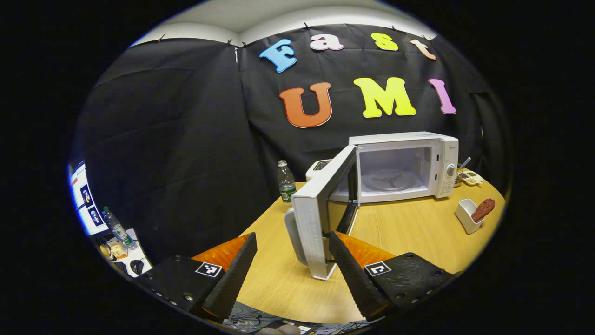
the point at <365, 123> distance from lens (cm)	71.5
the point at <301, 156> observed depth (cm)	83.3
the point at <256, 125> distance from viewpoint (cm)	81.3
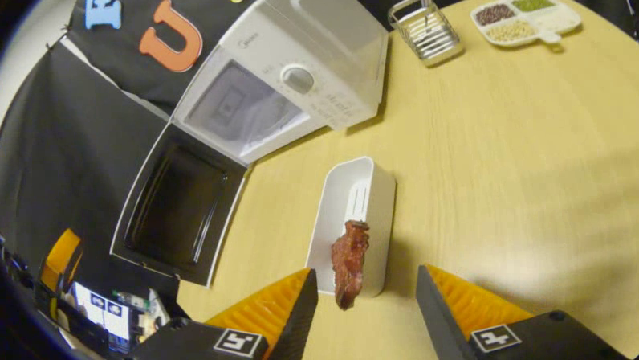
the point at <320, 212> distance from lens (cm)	27.9
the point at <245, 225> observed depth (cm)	51.6
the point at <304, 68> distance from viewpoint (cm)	29.4
